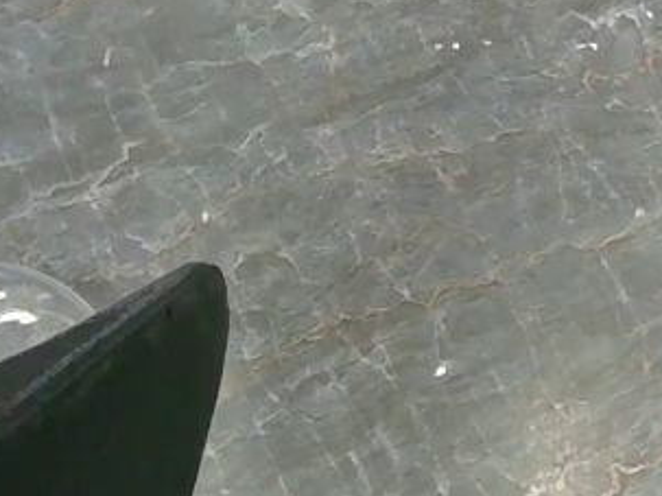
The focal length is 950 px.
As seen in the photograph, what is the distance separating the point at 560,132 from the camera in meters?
0.383

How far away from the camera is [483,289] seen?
1.221 ft

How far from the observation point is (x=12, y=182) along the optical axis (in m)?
0.368

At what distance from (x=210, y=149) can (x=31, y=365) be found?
0.270 m

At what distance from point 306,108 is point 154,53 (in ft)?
0.202

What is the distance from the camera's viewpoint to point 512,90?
0.384 meters

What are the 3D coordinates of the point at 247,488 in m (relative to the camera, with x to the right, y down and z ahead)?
(-0.027, 0.085, 0.358)

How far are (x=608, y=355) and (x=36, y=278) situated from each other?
217mm

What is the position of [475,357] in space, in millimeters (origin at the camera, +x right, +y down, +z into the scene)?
(57, 42, 368)

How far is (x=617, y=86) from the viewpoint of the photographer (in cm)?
38.7

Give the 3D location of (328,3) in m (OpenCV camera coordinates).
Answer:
(0.000, -0.100, 0.384)

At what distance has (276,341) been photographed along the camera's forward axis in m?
0.366

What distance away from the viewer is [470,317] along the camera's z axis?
370 mm

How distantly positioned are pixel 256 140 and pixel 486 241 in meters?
0.098

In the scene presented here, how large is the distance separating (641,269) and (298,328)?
0.140 metres

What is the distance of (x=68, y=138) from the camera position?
0.371 metres

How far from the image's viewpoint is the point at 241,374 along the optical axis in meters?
0.363

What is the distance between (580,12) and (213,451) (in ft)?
0.754
